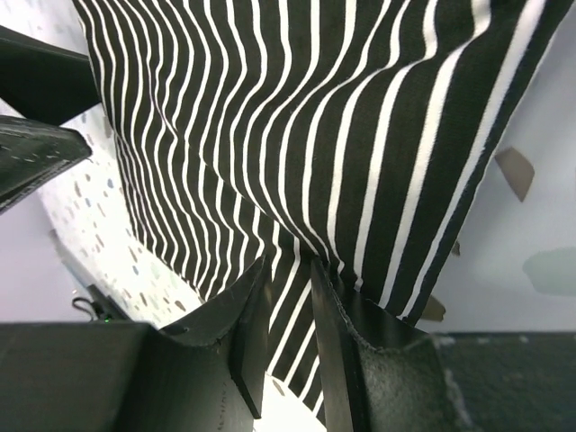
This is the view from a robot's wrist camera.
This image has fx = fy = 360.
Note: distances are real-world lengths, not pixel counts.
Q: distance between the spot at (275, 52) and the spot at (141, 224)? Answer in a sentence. distance from the spot at (275, 52) to the spot at (141, 224) is roughly 176 millimeters
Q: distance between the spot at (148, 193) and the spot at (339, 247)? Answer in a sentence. distance from the spot at (148, 193) to the spot at (339, 247) is roughly 149 millimeters
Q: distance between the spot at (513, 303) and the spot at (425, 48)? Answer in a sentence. distance from the spot at (513, 303) to the spot at (425, 48) is roughly 75 millimeters
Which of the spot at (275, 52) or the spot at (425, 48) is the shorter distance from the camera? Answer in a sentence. In the depth comparison of the spot at (275, 52) and the spot at (425, 48), the closer one is the spot at (425, 48).
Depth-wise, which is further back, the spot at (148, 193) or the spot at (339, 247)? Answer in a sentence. Out of the spot at (148, 193) and the spot at (339, 247), the one further from the camera is the spot at (148, 193).
